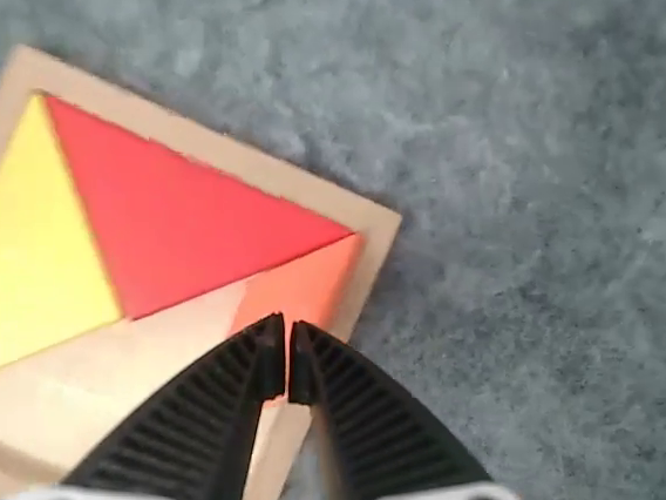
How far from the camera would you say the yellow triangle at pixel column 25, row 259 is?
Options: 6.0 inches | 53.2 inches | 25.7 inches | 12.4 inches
6.0 inches
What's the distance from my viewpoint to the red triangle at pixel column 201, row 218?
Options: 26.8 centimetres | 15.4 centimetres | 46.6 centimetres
15.4 centimetres
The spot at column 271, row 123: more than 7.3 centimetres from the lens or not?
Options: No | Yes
Yes
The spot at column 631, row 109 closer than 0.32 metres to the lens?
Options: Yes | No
Yes
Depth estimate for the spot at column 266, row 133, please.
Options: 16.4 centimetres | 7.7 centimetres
16.4 centimetres
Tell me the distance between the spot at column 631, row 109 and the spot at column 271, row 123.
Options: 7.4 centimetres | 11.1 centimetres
11.1 centimetres
